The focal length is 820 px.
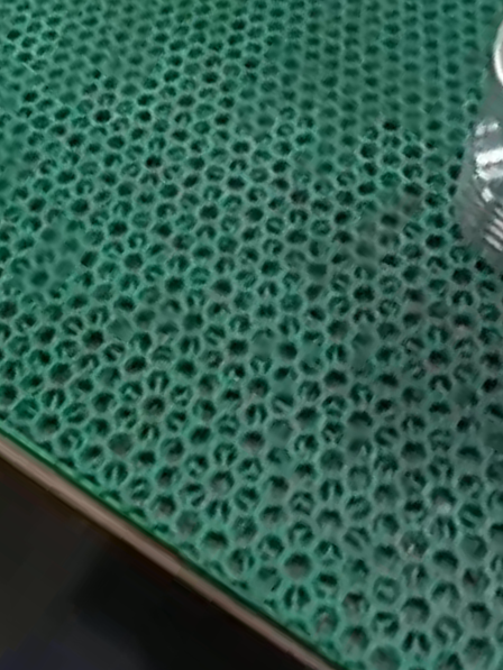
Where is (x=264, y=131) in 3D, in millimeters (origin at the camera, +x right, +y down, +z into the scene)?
(6, -99, 405)

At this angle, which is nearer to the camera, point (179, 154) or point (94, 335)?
point (94, 335)

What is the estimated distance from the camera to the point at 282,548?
297 mm

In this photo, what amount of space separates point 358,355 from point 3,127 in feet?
0.712

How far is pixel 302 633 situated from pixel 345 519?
4.6cm

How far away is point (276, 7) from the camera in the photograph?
0.456 meters

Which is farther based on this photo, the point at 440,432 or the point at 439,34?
the point at 439,34

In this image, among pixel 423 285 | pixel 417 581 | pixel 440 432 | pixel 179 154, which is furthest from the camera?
pixel 179 154

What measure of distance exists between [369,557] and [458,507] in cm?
3.8

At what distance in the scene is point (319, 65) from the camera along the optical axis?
43.1 centimetres

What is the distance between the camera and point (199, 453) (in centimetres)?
31.8

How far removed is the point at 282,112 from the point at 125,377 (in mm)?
164

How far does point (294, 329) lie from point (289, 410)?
0.038m

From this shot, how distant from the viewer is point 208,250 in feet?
1.213

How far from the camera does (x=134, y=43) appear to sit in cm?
44.5

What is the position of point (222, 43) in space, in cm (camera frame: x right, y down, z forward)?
(-1.5, -15.5, 44.1)

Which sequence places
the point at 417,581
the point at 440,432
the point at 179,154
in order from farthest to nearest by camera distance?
the point at 179,154 → the point at 440,432 → the point at 417,581

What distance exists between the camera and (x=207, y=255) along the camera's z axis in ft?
1.207

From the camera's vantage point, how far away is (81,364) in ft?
1.115

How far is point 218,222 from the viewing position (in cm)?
37.8

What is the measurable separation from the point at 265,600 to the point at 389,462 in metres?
0.071

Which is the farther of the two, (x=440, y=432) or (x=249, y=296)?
(x=249, y=296)

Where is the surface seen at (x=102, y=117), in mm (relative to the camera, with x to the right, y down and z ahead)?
(-75, -110, 414)
